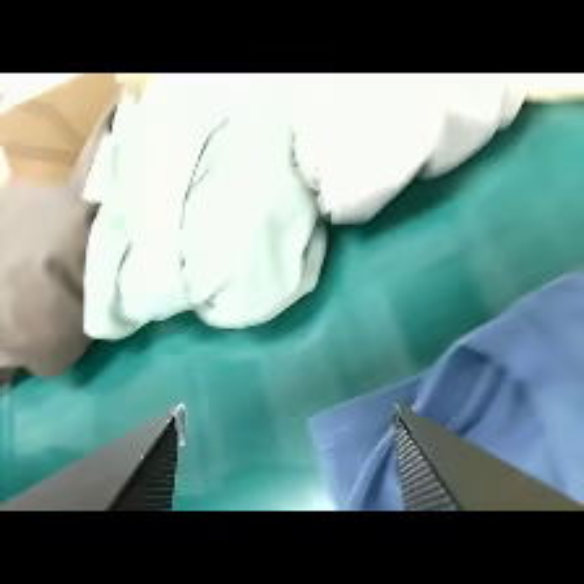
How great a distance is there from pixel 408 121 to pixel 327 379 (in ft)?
0.497

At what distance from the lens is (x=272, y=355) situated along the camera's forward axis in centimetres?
37.6

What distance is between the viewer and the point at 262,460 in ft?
1.165

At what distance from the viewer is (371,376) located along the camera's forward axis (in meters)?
0.337

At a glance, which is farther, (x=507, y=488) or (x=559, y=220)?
(x=559, y=220)

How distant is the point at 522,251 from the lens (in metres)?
0.316

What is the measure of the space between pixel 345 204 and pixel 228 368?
5.11 inches

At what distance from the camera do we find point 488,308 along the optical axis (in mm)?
315

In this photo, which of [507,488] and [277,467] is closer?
[507,488]

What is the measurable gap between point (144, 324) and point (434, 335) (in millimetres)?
214

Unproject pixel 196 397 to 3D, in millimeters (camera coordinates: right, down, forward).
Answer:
(-38, 49, 396)

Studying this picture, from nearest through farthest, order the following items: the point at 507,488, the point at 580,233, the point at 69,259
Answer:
the point at 507,488
the point at 580,233
the point at 69,259

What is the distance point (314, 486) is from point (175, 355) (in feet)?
0.461

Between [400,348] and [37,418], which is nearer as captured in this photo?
[400,348]

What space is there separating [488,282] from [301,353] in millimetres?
114

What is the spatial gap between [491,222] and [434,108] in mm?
70

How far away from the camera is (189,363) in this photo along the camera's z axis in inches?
16.12

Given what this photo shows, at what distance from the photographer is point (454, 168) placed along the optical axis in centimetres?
35.2

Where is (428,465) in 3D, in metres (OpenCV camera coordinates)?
(0.041, 0.033, 0.139)

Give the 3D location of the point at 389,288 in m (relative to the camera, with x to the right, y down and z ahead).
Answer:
(0.080, -0.021, 0.349)

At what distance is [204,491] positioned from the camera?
1.209 ft

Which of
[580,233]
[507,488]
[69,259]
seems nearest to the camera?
[507,488]

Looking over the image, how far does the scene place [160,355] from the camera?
1.396ft
